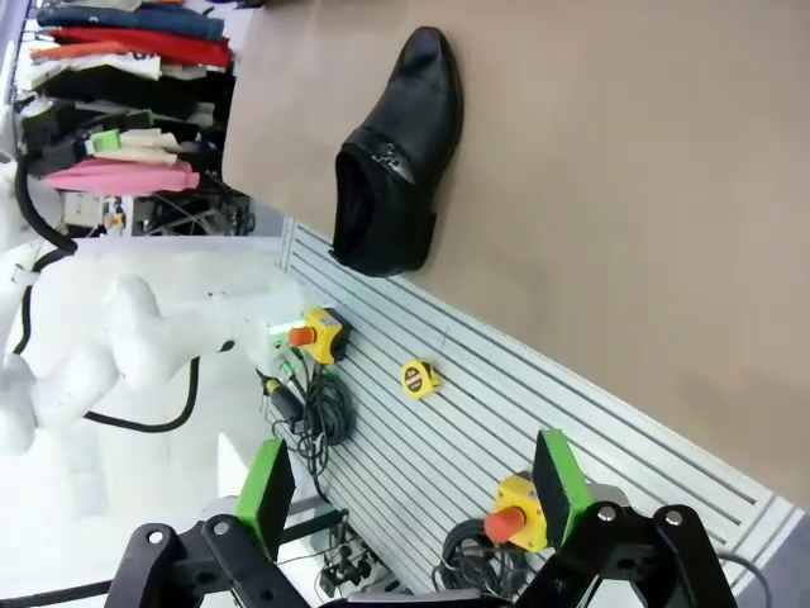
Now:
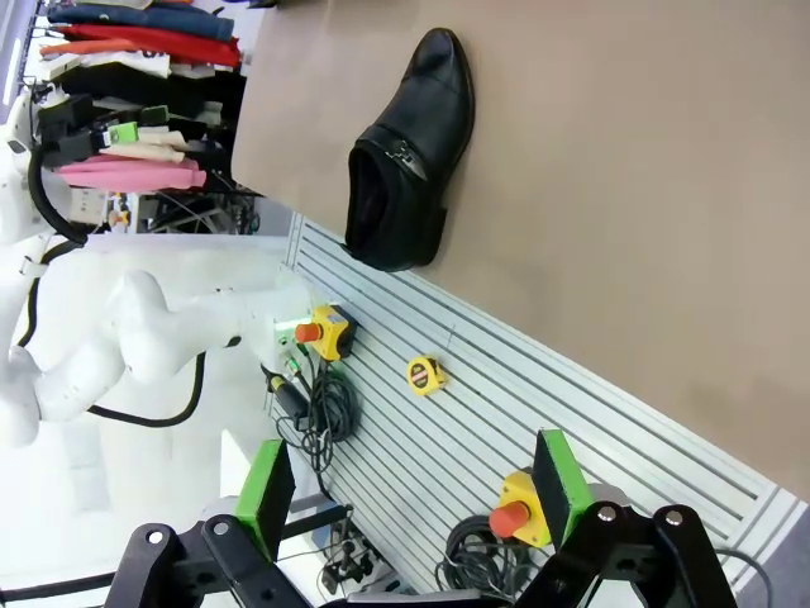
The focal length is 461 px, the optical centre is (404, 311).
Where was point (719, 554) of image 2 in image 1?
[718, 556]
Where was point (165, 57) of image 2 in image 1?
[155, 59]
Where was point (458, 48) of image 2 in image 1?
[446, 48]
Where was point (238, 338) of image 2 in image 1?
[231, 343]
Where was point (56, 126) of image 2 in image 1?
[40, 134]
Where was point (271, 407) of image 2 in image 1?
[267, 410]
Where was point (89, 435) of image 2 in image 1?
[86, 439]
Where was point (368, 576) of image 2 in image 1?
[367, 579]
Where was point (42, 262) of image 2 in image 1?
[33, 270]
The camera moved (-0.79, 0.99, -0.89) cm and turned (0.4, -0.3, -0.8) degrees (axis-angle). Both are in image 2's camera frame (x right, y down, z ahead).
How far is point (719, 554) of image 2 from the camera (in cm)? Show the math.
Same point in image 1: (718, 556)
Lens distortion: too large to triangulate
Estimated depth ≈ 38.2 cm
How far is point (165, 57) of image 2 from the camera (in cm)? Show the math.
Same point in image 1: (155, 59)
Lens distortion: too large to triangulate
Estimated depth ≈ 131.4 cm
